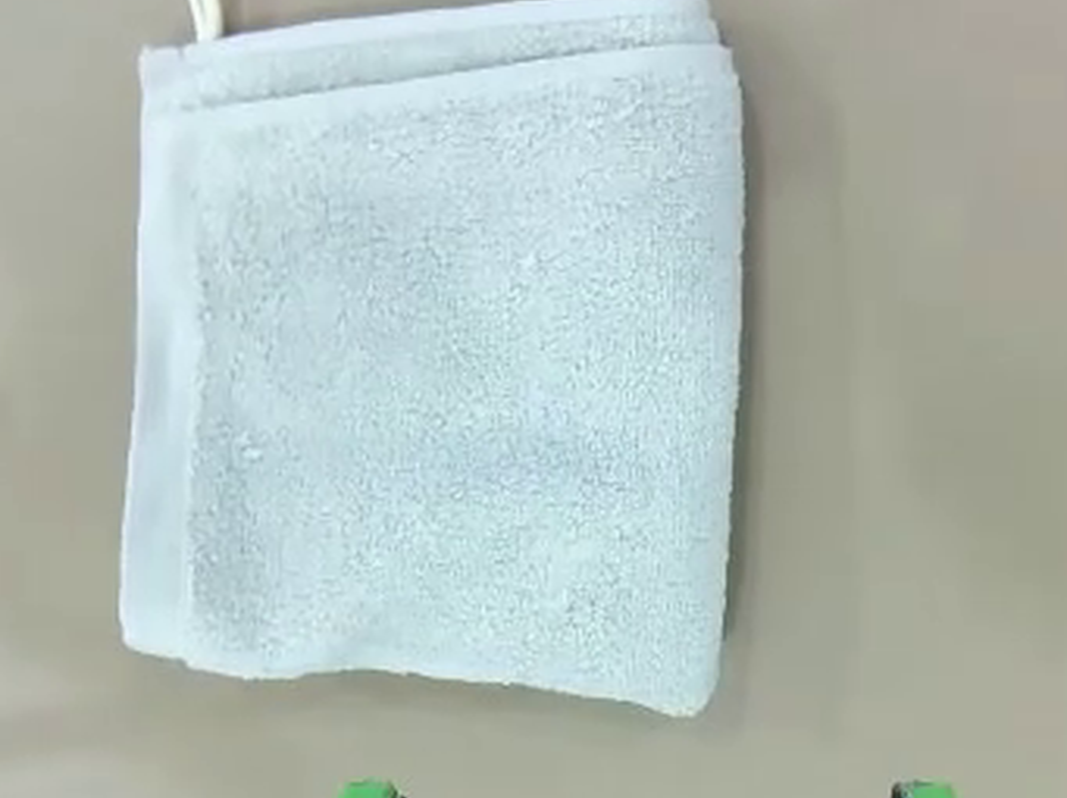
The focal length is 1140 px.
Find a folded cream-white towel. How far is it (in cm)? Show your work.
Pixel: (433, 348)
Opposite edges: (406, 672), (457, 8)
Size in pixels = √((457 - 406)² + (672 - 8)²) = 666 px
Physical size ≈ 19.3 cm
Depth = focal length · physical size / size in pixels = 1140 · 19.3 / 666 = 33.0 cm
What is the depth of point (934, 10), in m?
0.268
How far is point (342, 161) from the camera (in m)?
0.309
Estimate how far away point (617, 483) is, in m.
0.314
